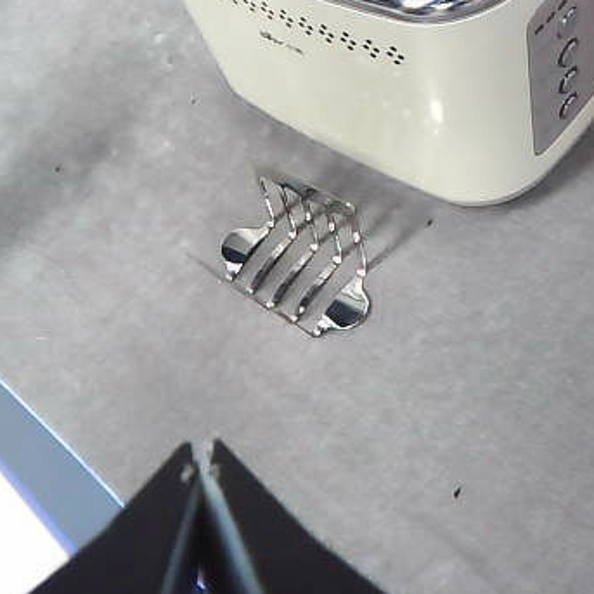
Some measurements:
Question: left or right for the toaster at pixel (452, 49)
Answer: right

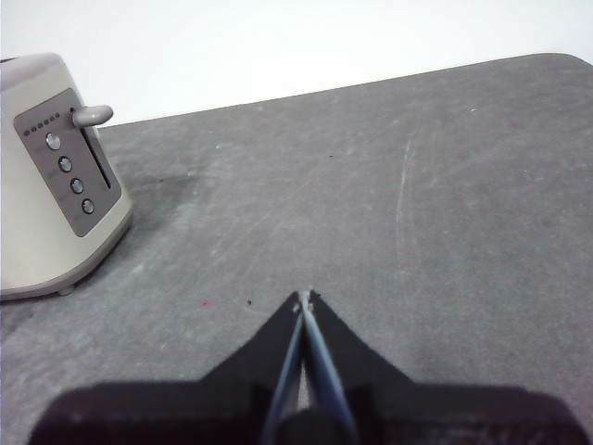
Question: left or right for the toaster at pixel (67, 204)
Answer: left

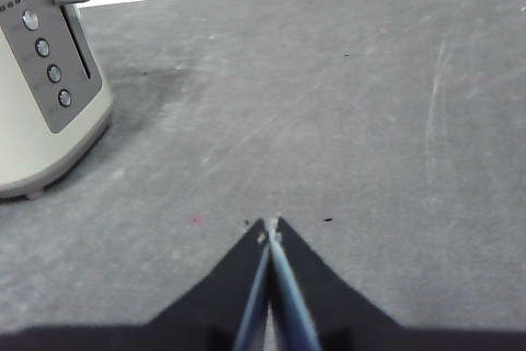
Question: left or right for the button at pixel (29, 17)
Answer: left

